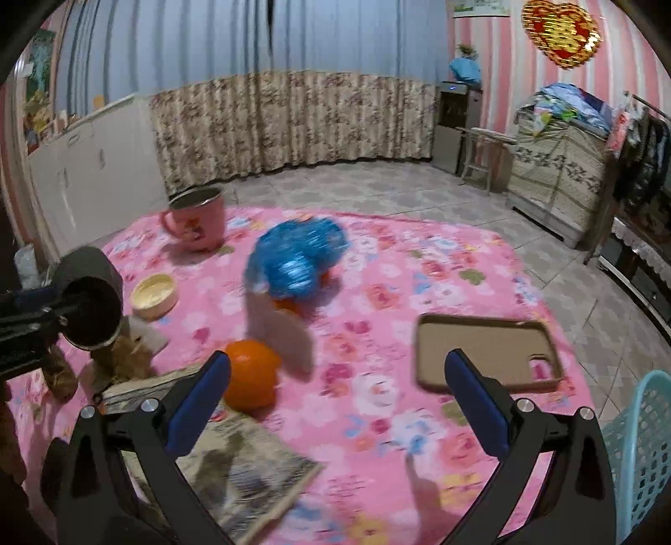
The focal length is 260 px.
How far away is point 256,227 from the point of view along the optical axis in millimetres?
357

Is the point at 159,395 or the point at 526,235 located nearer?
the point at 159,395

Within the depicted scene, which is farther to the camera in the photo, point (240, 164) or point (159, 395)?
point (240, 164)

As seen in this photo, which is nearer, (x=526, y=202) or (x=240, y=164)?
(x=526, y=202)

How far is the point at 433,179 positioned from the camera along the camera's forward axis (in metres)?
2.142

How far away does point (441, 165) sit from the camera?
2456 mm

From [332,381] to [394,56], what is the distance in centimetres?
281.6

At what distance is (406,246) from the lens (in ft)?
1.048

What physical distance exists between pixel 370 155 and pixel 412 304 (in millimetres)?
2566

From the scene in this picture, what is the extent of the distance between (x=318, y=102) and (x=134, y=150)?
157.7 cm

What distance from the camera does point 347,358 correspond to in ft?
0.635

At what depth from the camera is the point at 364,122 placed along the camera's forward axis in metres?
2.210

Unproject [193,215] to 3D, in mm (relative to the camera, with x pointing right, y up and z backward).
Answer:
(-171, 72, -269)

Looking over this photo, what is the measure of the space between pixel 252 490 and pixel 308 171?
7.769 ft

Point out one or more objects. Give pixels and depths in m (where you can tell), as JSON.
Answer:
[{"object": "printed paper", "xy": [243, 461], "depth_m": 0.108}, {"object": "teal basket", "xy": [642, 453]}, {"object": "brown phone case", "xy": [489, 354], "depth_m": 0.187}, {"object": "crumpled blue plastic bag", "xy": [300, 260], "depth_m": 0.223}, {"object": "cream dish", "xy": [153, 296], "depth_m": 0.234}]

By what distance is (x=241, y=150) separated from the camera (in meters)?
1.910

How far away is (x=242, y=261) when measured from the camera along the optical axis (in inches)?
11.55

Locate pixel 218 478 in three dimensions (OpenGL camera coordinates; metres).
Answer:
(-0.062, -0.107, -0.094)
